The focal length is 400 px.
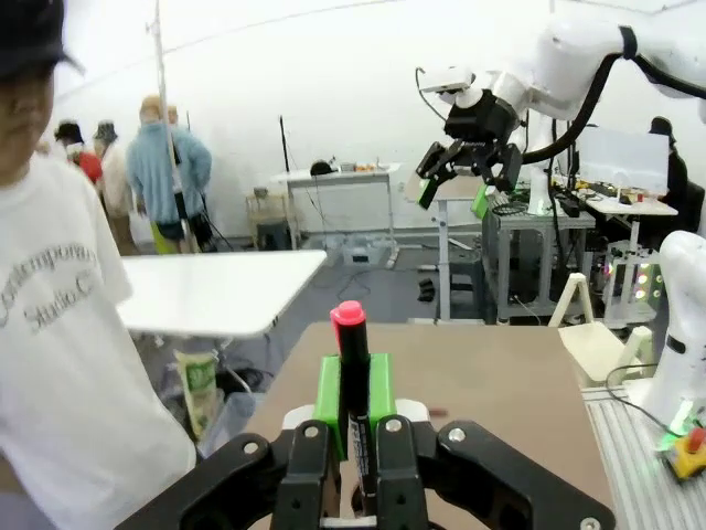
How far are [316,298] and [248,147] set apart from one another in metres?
2.211

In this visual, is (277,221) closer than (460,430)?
No

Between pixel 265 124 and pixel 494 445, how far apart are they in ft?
15.053

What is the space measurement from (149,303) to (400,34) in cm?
364.6

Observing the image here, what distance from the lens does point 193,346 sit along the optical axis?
2711 millimetres

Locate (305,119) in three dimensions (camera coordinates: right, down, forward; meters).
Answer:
(-0.533, -1.699, 4.118)

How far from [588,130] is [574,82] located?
212.2cm

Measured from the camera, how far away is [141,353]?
8.804 ft

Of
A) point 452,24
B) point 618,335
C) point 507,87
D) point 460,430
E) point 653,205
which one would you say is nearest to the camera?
point 460,430

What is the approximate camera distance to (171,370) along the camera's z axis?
2275 millimetres

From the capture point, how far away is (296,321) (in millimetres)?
2911

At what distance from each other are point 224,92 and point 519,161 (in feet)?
14.774

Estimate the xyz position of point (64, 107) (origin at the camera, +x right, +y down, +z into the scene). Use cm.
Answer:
(-448.5, -260.5, 465.6)

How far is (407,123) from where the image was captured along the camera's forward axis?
3931 mm

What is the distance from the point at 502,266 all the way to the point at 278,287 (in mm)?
1504

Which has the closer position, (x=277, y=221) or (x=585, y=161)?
(x=585, y=161)

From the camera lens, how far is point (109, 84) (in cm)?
438.2

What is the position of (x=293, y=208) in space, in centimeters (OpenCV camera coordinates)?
(-66.7, -75.2, 437.3)

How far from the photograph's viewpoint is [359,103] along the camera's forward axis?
155.08 inches

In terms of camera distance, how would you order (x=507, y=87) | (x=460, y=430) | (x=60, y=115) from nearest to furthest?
(x=460, y=430) < (x=507, y=87) < (x=60, y=115)

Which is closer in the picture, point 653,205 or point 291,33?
point 653,205

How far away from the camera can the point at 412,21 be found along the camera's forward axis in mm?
3471

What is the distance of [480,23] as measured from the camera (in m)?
3.339
